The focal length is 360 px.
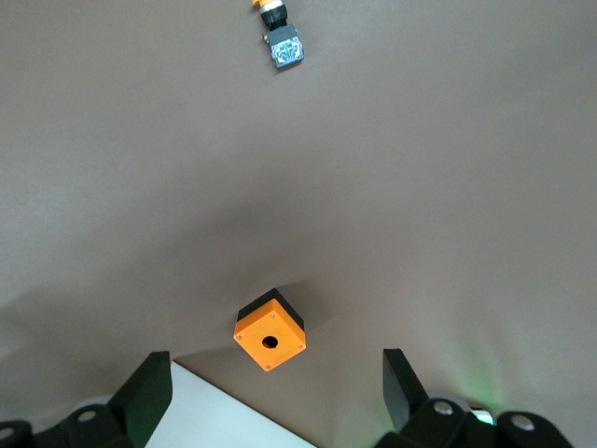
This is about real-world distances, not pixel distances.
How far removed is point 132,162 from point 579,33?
584mm

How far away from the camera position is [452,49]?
0.441 meters

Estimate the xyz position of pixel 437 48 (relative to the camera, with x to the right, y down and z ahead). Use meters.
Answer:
(0.167, -0.218, 0.439)

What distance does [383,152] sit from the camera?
1.577ft

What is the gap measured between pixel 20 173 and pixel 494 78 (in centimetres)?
62.8

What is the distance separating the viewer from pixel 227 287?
0.540 meters

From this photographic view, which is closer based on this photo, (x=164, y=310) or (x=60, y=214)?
(x=60, y=214)

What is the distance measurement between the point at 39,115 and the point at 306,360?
51.4 cm

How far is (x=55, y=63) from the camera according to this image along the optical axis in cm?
42.8

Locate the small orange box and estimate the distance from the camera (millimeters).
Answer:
(270, 342), 514 millimeters

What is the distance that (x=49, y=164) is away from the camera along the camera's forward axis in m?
0.469

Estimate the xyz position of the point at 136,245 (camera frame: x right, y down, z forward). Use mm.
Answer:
(-233, 28, 512)

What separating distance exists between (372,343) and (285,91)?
0.406m

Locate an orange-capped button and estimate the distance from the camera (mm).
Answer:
(280, 33), 402 mm

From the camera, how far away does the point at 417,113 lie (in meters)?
0.465

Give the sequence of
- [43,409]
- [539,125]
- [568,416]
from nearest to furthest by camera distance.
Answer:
[539,125], [43,409], [568,416]

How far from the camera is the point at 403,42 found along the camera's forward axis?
43.6 centimetres

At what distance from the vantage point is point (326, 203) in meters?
0.502

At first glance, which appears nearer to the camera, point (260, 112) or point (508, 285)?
point (260, 112)
